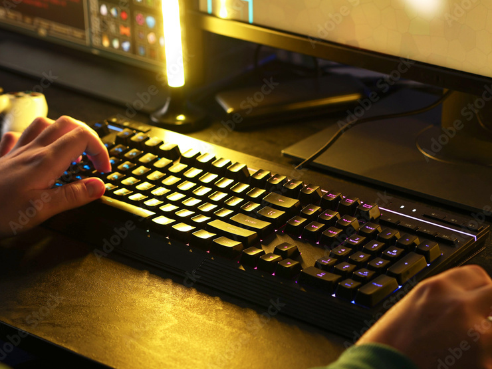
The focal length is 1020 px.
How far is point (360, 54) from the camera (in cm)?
96.3
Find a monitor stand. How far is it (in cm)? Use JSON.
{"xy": [415, 151], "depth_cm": 96.9}
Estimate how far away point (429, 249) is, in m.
0.788
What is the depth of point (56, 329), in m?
0.780
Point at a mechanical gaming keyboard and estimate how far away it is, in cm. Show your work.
Position in the image: (263, 228)
Opposite edges: (57, 181), (463, 261)
Size in pixels = √((463 − 57)² + (261 − 181)²) = 414 px
Physical size ≈ 33.9 cm
Depth = focal length × physical size ÷ size in pixels = 1020 × 33.9 ÷ 414 = 83.5 cm
